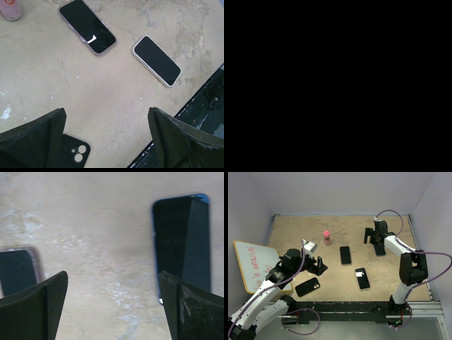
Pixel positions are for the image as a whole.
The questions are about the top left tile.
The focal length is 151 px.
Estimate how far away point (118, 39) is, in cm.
39.9
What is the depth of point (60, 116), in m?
0.134
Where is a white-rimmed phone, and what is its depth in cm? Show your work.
Pixel: (156, 60)
Opposite edges: (137, 42), (177, 80)
Size in pixels = sqrt((177 - 137)^2 + (80 - 42)^2) = 55 px
Actual size ≈ 15.1 cm
Depth = focal length * actual size / size in pixels = 151 * 15.1 / 55 = 41.5 cm
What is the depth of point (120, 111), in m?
0.360
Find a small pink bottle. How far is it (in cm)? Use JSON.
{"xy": [8, 7], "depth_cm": 28.6}
